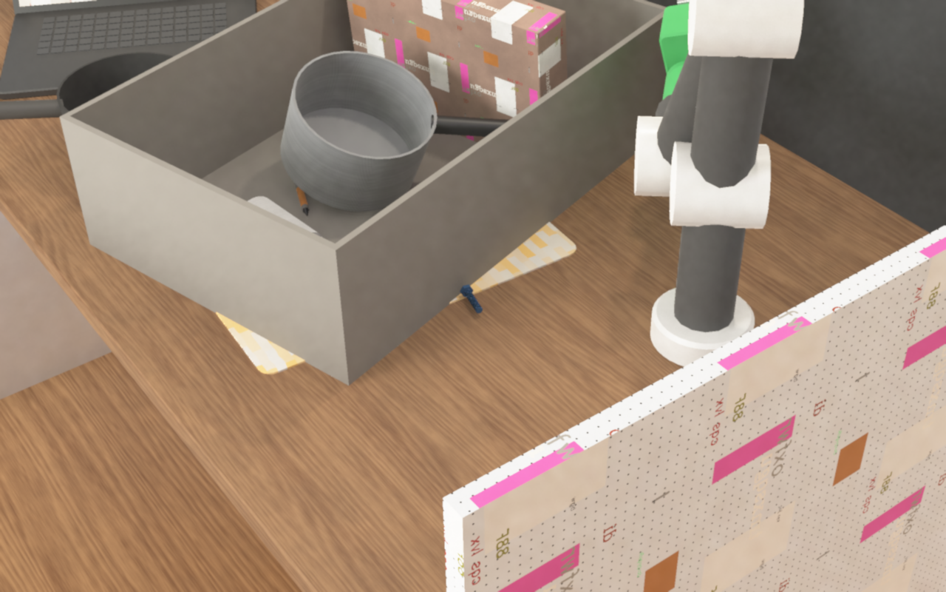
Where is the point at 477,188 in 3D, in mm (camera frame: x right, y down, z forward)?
(5, -113, 1418)

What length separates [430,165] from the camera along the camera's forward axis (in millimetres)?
1670

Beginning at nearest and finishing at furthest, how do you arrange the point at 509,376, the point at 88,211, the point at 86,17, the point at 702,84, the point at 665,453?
the point at 665,453
the point at 702,84
the point at 509,376
the point at 88,211
the point at 86,17

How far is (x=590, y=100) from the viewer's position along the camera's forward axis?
154.3cm

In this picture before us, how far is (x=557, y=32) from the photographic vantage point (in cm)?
156.3

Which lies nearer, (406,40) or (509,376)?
(509,376)

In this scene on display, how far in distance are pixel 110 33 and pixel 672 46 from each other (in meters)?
0.886

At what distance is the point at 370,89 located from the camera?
164.8 centimetres

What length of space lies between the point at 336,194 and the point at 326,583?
535 mm

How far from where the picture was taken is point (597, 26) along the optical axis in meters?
1.699

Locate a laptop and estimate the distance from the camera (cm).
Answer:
(103, 32), 193.3 cm

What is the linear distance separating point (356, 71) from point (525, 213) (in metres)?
0.286

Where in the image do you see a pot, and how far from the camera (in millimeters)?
[363, 123], 1665 millimeters

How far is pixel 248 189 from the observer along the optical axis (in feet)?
5.361

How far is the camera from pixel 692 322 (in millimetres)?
1362

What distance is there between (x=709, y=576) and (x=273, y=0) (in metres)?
1.284

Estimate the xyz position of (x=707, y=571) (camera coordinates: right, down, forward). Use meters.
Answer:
(0.180, 0.211, 1.037)

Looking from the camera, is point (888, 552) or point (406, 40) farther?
point (406, 40)

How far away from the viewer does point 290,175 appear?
158.4 cm
